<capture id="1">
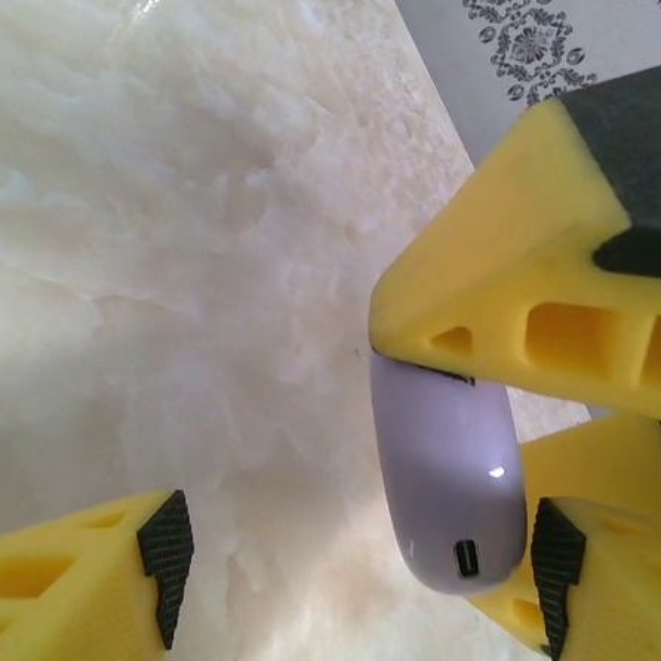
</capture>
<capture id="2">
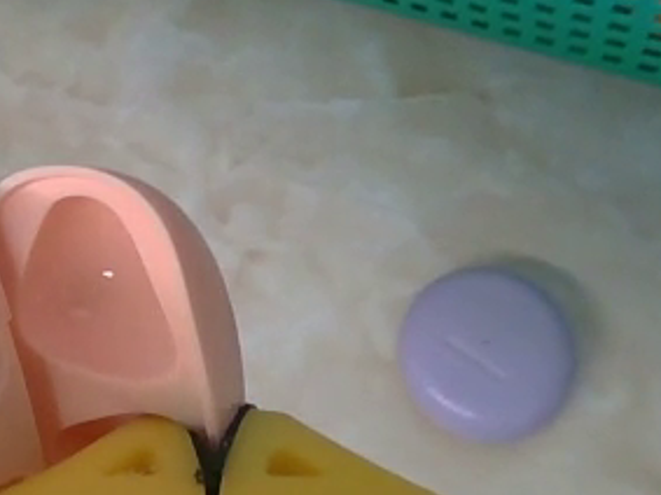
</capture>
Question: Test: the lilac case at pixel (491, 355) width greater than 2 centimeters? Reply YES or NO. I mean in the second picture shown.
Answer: YES

